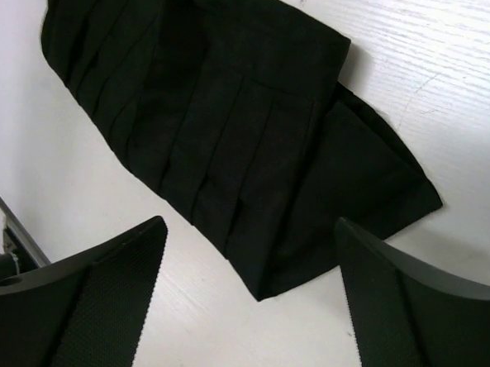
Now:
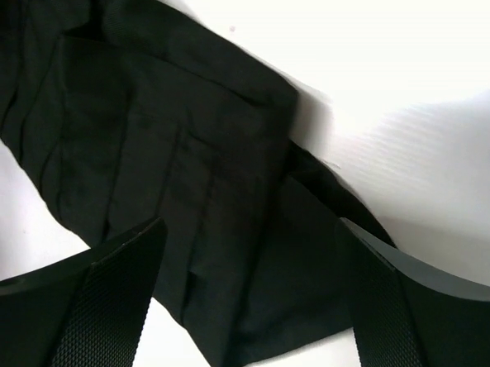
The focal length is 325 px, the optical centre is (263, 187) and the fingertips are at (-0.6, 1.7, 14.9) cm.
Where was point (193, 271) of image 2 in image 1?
[243, 198]
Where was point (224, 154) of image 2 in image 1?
[282, 94]
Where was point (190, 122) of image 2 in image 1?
[254, 71]
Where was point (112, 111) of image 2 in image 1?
[190, 62]
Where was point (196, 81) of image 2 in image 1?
[263, 37]
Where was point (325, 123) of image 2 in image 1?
[368, 68]
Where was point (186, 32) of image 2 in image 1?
[259, 1]
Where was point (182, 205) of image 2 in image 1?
[239, 140]
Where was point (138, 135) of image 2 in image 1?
[207, 83]
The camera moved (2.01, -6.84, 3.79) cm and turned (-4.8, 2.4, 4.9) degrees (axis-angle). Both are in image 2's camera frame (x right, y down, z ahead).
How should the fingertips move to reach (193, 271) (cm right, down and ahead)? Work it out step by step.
Match in image 1: (243, 198)
Lens distortion: small
Without the rotation = (243, 198) rotated by (4.8, -2.4, -4.9) degrees = (229, 173)
Parallax in y = 173 - 271 = -98 px
Pixels from centre = 173 - 187 = -14 px
Depth = (focal length × move down - pixels from centre × move ahead) / parallax = (325 × (-6.84) - (-14) × 3.79) / (-98) = (-2223 - (-53.06)) / (-98) = -2169.94 / (-98) = 22.1 cm
Right of the camera = (x - centre x) × depth / focal length = (193 - 263) × 22.1 / 325 = -4.8 cm
Down from the camera = (y - centre y) × depth / focal length = (271 - 187) × 22.1 / 325 = 5.7 cm
From the fingertips = (right, down, depth) - fingertips = (-4.8, 5.7, 22.1) - (-0.6, 1.7, 14.9) = (-4.2, 4.0, 7.2) cm
Is that point where the fingertips would close? no
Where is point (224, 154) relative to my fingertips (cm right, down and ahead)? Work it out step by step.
Match in image 1: (282, 94)
Lens distortion: small
Without the rotation = (282, 94) rotated by (4.8, -2.4, -4.9) degrees = (259, 63)
Parallax in y = 63 - 154 = -91 px
Pixels from centre = 63 - 187 = -124 px
Depth = (focal length × move down - pixels from centre × move ahead) / parallax = (325 × (-6.84) - (-124) × 3.79) / (-91) = (-2223 - (-469.96)) / (-91) = -1753.04 / (-91) = 19.3 cm
Right of the camera = (x - centre x) × depth / focal length = (224 - 263) × 19.3 / 325 = -2.3 cm
Down from the camera = (y - centre y) × depth / focal length = (154 - 187) × 19.3 / 325 = -2.0 cm
From the fingertips = (right, down, depth) - fingertips = (-2.3, -2.0, 19.3) - (-0.6, 1.7, 14.9) = (-1.7, -3.7, 4.4) cm
Is that point where the fingertips would close? no
